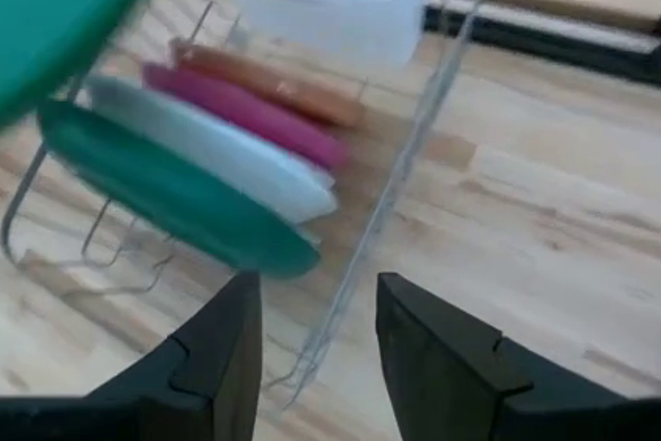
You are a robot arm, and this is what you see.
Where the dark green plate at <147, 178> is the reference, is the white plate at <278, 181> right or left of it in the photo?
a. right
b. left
a
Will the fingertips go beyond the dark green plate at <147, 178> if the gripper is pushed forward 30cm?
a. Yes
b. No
a
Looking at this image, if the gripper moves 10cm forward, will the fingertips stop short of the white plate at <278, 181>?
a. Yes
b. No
a
